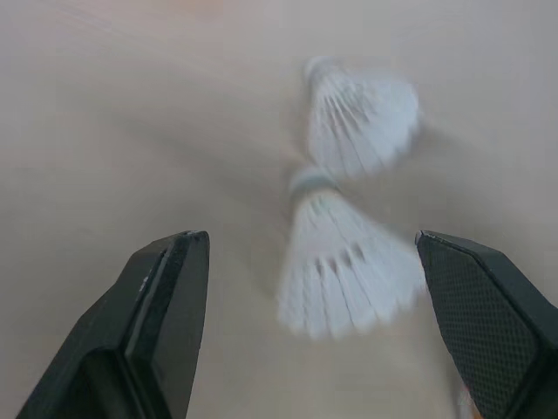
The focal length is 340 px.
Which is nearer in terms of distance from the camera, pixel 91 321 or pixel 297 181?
pixel 91 321

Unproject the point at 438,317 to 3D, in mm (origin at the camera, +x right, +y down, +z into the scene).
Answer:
(42, 28, 90)

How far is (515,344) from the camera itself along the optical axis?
0.06 metres

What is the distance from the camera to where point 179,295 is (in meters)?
0.07

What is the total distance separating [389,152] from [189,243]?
0.446ft

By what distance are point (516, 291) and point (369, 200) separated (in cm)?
10.3

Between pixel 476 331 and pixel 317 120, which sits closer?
pixel 476 331

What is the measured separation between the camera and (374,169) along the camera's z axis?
0.580ft

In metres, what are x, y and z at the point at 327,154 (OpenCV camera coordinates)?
(0.024, -0.029, 0.178)

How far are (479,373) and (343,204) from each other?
3.85 inches

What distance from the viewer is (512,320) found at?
0.06 meters

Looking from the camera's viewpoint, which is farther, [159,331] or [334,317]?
[334,317]

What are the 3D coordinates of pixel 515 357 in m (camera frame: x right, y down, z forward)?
(0.042, 0.026, 0.061)

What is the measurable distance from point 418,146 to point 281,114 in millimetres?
78

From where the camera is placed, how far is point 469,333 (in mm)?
74

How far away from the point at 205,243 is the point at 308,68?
15.6 centimetres

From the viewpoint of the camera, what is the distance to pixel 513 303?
0.207 feet

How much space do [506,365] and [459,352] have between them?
0.02 meters

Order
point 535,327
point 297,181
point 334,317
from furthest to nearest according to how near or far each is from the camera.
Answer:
1. point 297,181
2. point 334,317
3. point 535,327

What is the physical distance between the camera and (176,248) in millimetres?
77

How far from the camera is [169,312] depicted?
0.06 meters

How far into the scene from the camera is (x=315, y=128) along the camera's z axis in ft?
0.61

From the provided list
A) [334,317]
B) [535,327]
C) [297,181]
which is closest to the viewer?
[535,327]
